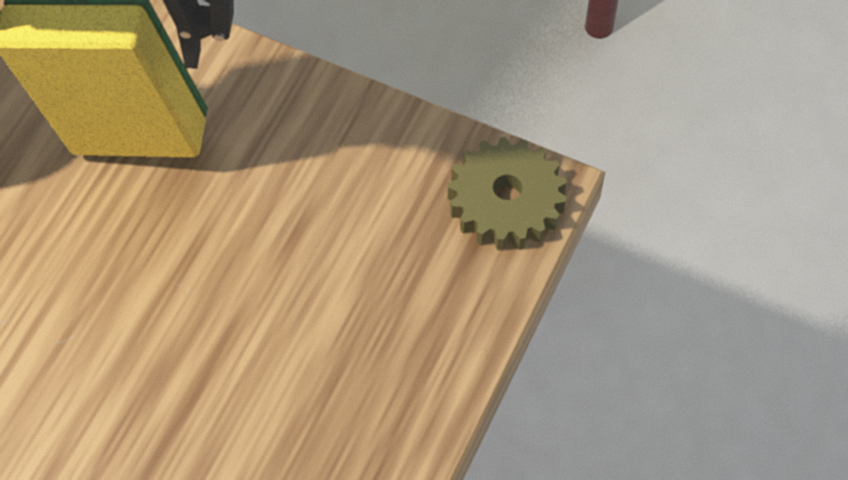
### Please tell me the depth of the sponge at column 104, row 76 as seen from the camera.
80.2 centimetres

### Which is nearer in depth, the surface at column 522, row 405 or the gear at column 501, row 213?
the gear at column 501, row 213

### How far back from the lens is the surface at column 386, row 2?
169.6 centimetres

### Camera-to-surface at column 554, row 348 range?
152.0 centimetres

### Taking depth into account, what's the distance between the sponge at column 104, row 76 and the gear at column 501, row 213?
20.3 centimetres

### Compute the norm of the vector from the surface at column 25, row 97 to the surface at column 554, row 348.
71.2 centimetres

